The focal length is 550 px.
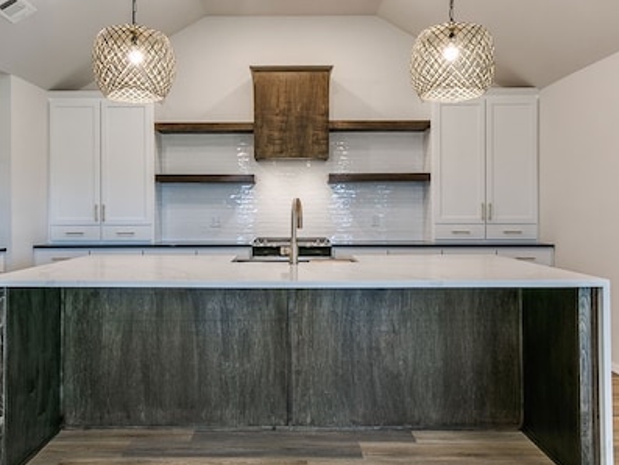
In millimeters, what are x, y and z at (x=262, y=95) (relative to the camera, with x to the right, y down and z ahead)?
(-426, -1236, 4948)

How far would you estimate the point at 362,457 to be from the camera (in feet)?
8.54

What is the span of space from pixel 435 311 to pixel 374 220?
2.61 meters

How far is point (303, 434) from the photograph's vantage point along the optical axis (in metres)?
2.86

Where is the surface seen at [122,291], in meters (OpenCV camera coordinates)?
(-0.97, 0.30, 2.85)

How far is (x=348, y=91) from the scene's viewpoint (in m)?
5.40

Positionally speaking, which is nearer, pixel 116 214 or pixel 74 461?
pixel 74 461

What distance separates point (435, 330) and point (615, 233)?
6.45 ft

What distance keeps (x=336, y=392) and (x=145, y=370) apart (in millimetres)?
990

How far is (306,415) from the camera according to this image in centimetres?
290

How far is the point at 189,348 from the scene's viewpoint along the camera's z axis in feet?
9.40

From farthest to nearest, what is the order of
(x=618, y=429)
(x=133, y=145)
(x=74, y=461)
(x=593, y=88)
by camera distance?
(x=133, y=145) → (x=593, y=88) → (x=618, y=429) → (x=74, y=461)

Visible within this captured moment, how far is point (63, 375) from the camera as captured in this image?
2.86 meters

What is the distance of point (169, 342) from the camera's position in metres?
2.86

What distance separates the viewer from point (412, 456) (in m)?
2.62

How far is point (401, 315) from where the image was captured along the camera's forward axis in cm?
290

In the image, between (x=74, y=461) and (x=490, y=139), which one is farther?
(x=490, y=139)

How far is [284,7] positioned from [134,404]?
12.5ft

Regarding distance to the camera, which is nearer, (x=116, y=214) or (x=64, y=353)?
(x=64, y=353)

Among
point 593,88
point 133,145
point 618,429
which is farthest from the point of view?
point 133,145

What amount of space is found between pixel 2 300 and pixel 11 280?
0.13 meters

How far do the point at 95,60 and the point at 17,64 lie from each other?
2238 millimetres

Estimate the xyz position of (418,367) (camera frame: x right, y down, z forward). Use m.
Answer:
(0.56, 0.69, 2.91)
